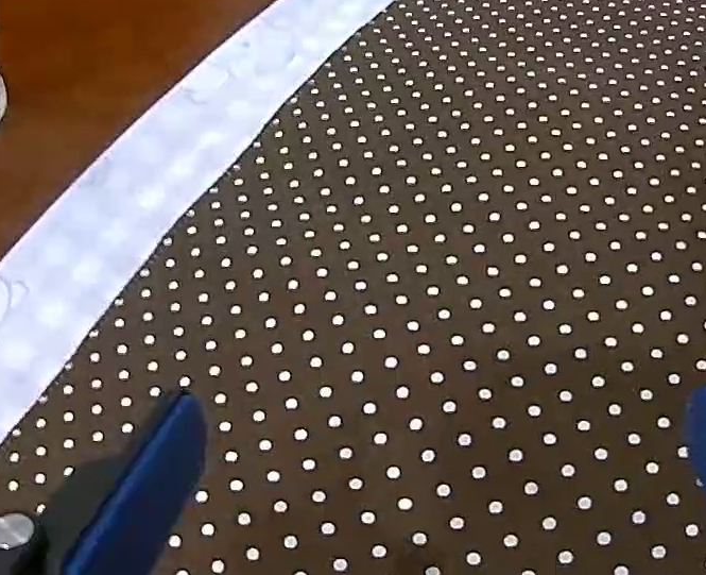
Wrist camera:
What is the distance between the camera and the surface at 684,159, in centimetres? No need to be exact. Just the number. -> 25
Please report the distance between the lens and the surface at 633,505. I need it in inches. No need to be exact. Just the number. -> 7
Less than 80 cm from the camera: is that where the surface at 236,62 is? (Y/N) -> Y.
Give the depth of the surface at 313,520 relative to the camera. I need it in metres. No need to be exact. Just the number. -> 0.18
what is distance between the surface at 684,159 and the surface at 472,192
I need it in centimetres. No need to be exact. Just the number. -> 9
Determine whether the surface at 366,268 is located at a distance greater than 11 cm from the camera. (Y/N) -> Y.
